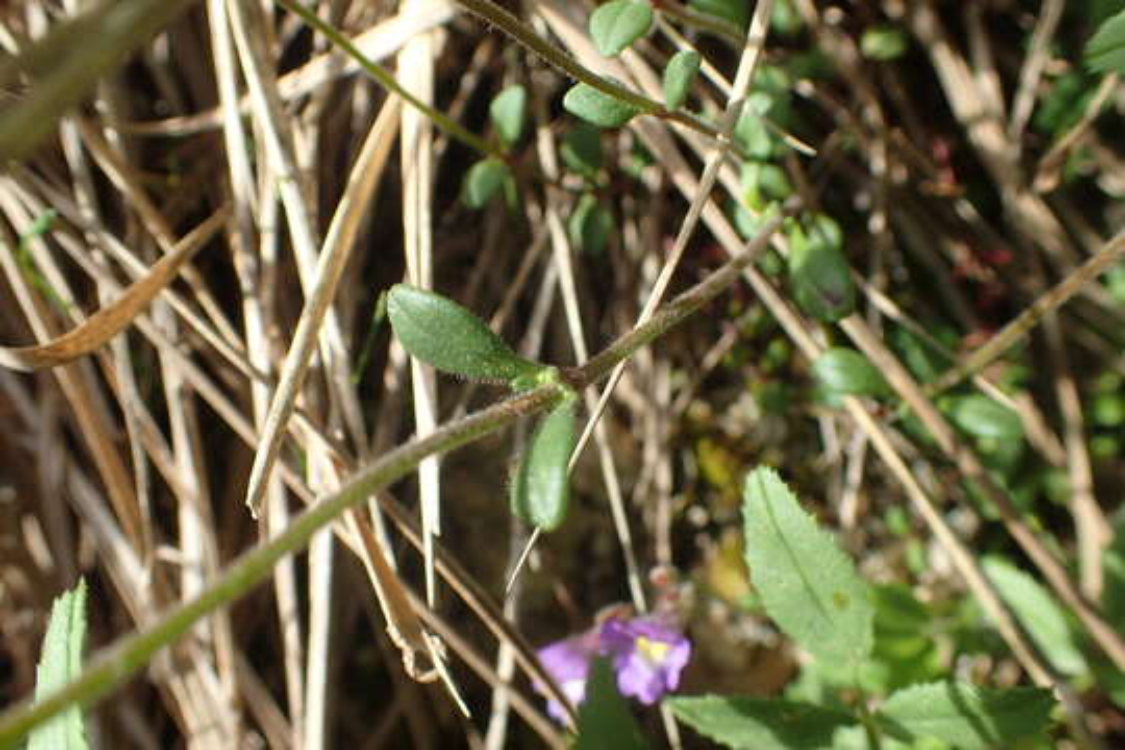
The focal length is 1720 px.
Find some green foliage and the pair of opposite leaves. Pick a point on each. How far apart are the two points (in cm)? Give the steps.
Green foliage: at (805, 576), depth ≈ 12.8 cm
Pair of opposite leaves: at (494, 363), depth ≈ 11.6 cm
Difference in the image plane ≈ 2.7 cm
Depth difference = 12.8 - 11.6 = 1.2 cm
Total distance = sqrt(difference in the image plane^2 + depth difference^2) = sqrt(2.7^2 + 1.2^2) = 3.0 cm
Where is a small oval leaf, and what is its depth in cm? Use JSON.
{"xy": [453, 338], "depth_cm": 11.7}
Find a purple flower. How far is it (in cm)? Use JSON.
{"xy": [628, 655], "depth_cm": 15.5}
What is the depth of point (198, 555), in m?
0.16
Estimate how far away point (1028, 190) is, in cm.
16.9
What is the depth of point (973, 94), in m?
0.17
